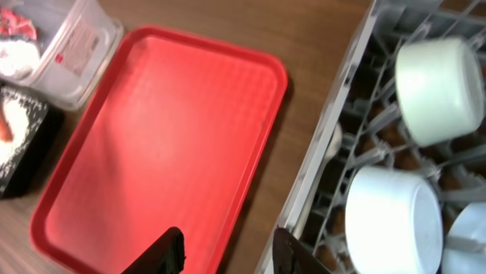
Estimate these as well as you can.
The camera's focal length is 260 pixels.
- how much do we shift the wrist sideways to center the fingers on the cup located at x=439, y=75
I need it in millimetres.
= 200 right
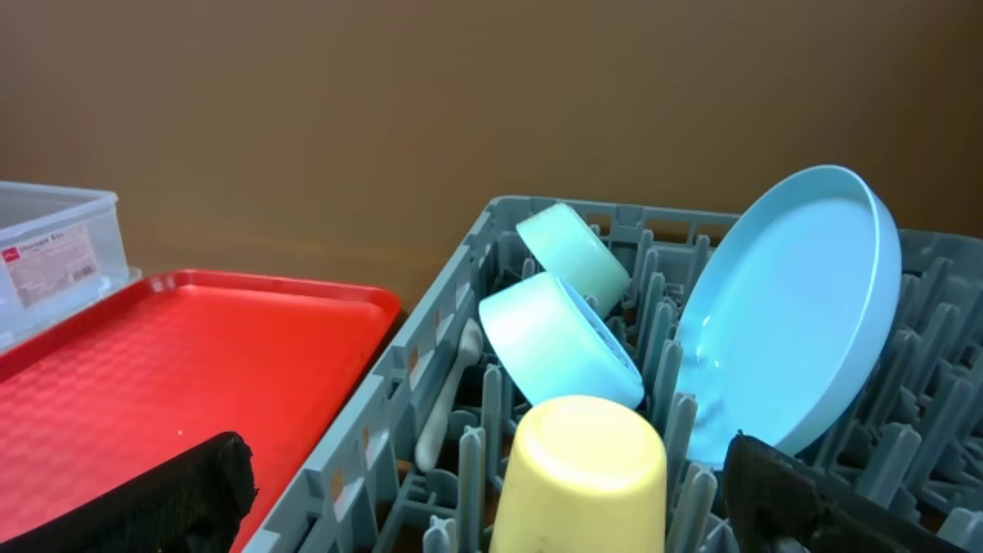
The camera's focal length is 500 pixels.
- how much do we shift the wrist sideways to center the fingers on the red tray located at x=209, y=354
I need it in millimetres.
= 250 left
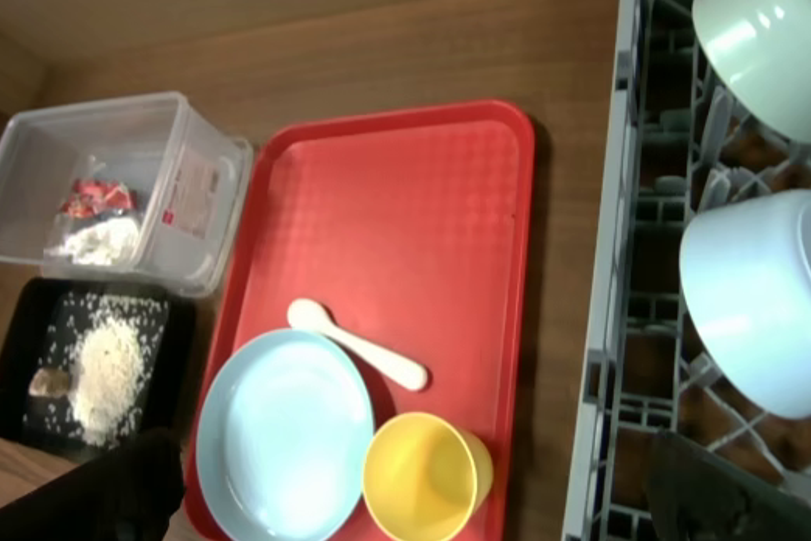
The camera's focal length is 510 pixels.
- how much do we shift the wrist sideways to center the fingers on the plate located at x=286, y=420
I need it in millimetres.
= 114 left
